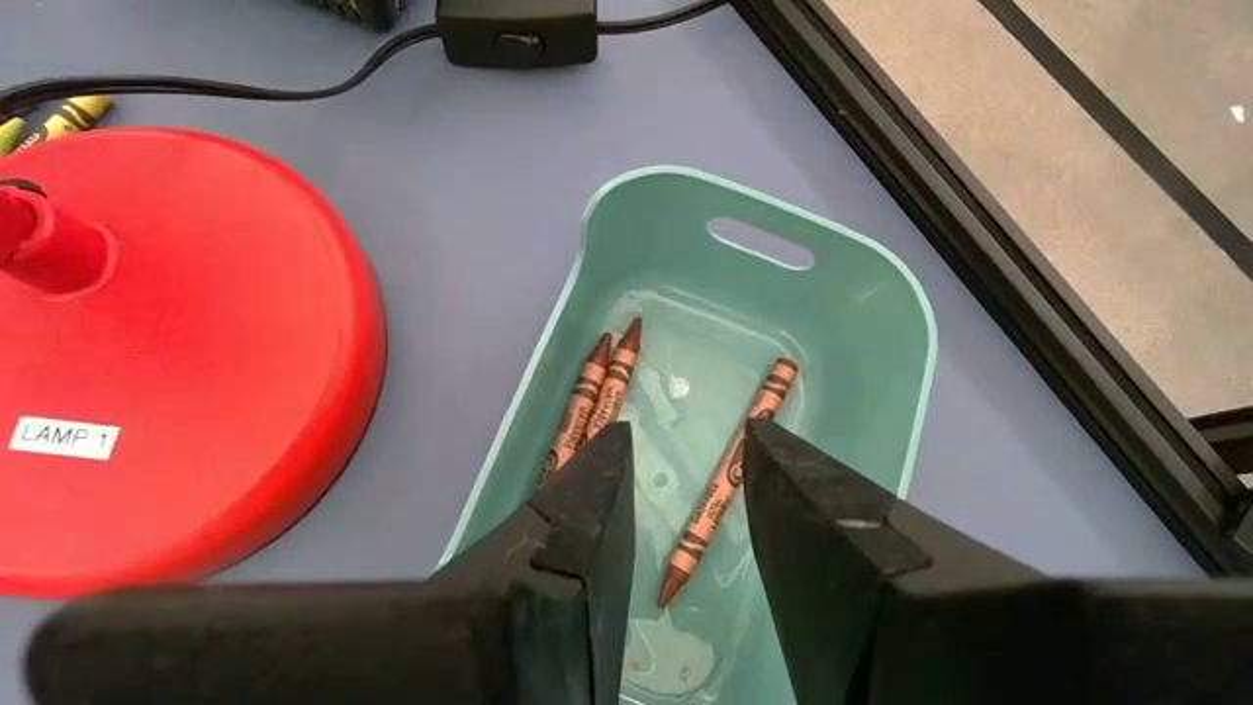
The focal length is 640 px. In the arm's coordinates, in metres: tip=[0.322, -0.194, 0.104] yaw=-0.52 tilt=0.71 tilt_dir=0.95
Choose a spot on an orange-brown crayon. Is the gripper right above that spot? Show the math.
Orange-brown crayon: at (694, 529)
Spot straight below the gripper: (633, 520)
Error right in the image ≈ 0.019 m
Error up in the image ≈ -0.003 m
Image right, in the arm's axes = (cos(yaw), sin(yaw)) = (cos(-0.52), sin(-0.52)) = (0.868, -0.497)
Image up, in the arm's axes = (-sin(yaw), cos(yaw)) = (0.497, 0.868)
Move = error right * image right + error up * image up = 0.019 * (0.868, -0.497) + (-0.003) * (0.497, 0.868) = (0.015, -0.012) m
New position = tip + move = (0.322, -0.194) + (0.015, -0.012) = (0.337, -0.206) m
Length of the move = sqrt(0.015^2 + (-0.012)^2) = 0.019 m
Lined up (within 0.02 m)? 0.019 < 0.02, so yes
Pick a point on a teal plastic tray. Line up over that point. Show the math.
Teal plastic tray: at (819, 302)
Spot straight below the gripper: (633, 520)
Error right in the image ≈ 0.058 m
Error up in the image ≈ 0.066 m
Image right, in the arm's axes = (cos(yaw), sin(yaw)) = (cos(-0.52), sin(-0.52)) = (0.868, -0.497)
Image up, in the arm's axes = (-sin(yaw), cos(yaw)) = (0.497, 0.868)
Move = error right * image right + error up * image up = 0.058 * (0.868, -0.497) + 0.066 * (0.497, 0.868) = (0.083, 0.028) m
New position = tip + move = (0.322, -0.194) + (0.083, 0.028) = (0.405, -0.166) m
Length of the move = sqrt(0.083^2 + 0.028^2) = 0.088 m
Lined up before moving (within 0.02 m)? 0.088 >= 0.02, so no
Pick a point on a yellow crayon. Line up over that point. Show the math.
Yellow crayon: at (81, 110)
Spot straight below the gripper: (633, 520)
Error right in the image ≈ -0.200 m
Error up in the image ≈ 0.139 m
Image right, in the arm's axes = (cos(yaw), sin(yaw)) = (cos(-0.52), sin(-0.52)) = (0.868, -0.497)
Image up, in the arm's axes = (-sin(yaw), cos(yaw)) = (0.497, 0.868)
Move = error right * image right + error up * image up = -0.200 * (0.868, -0.497) + 0.139 * (0.497, 0.868) = (-0.105, 0.220) m
New position = tip + move = (0.322, -0.194) + (-0.105, 0.220) = (0.217, 0.026) m
Length of the move = sqrt((-0.105)^2 + 0.220^2) = 0.244 m
Lined up before moving (within 0.02 m)? 0.244 >= 0.02, so no
